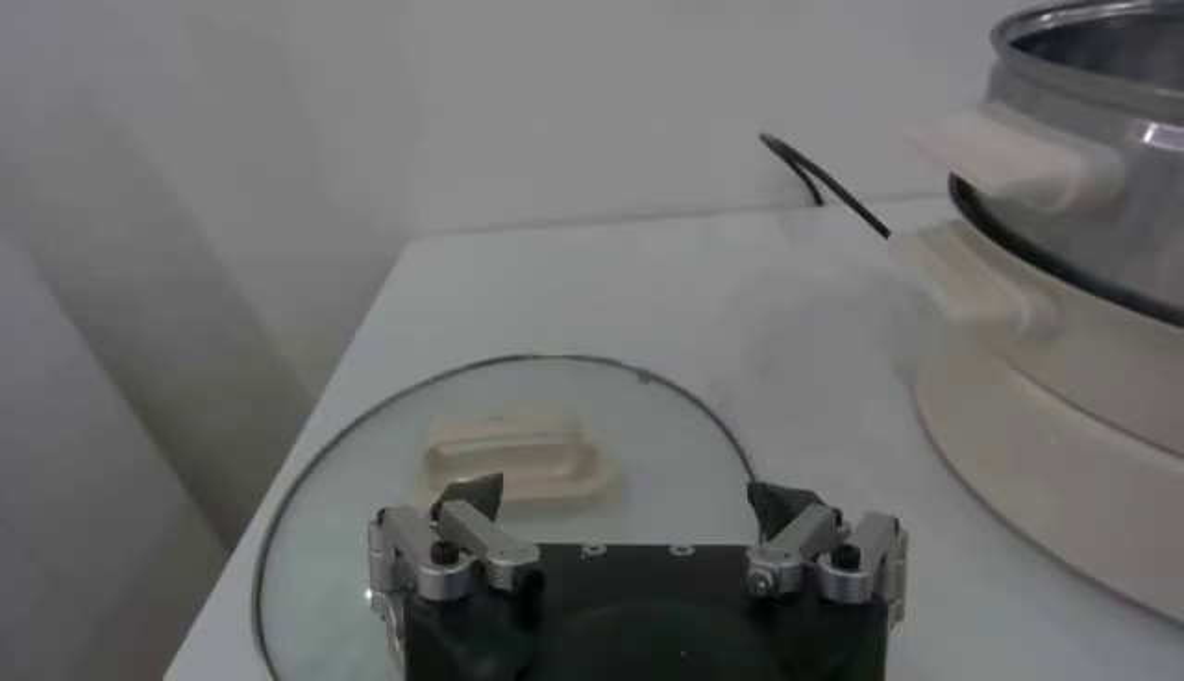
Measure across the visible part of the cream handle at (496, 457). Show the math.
Physical span ≈ 10.4 cm
Edge pixels: (421, 462), (607, 452)
Span in the image = √((607 − 421)² + (462 − 452)²) = 186 px
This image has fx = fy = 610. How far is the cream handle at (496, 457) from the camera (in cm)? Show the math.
Depth = focal length × physical span ÷ span in the image = 610 × 10.4 ÷ 186 = 34.1 cm
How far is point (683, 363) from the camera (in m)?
0.465
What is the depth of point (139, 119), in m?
0.589
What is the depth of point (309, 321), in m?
0.723
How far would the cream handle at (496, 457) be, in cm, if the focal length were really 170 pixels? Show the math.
Depth = focal length × physical span ÷ span in the image = 170 × 10.4 ÷ 186 = 9.5 cm
